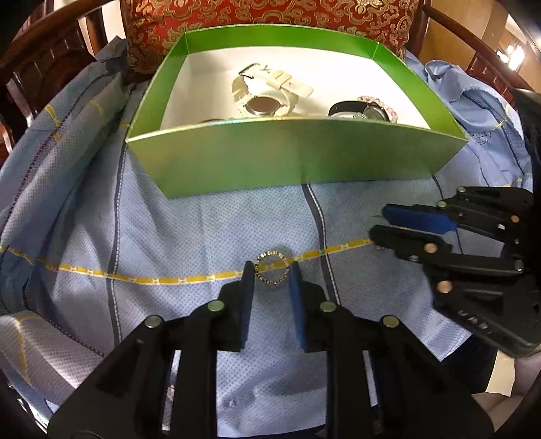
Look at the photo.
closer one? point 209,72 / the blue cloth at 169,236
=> blue cloth at 169,236
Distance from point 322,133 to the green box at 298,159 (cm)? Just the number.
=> 2.6
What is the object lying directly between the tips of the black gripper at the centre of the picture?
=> It is a small ring-shaped item with a beaded or studded band.
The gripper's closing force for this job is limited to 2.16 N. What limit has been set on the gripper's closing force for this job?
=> The limit is 2.16 N.
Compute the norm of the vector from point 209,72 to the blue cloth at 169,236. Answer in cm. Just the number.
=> 22.8
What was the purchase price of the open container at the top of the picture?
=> The photo cannot show its price.
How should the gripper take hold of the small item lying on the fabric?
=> Pinch it gently by its edge.
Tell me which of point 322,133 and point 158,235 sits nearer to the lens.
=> point 322,133
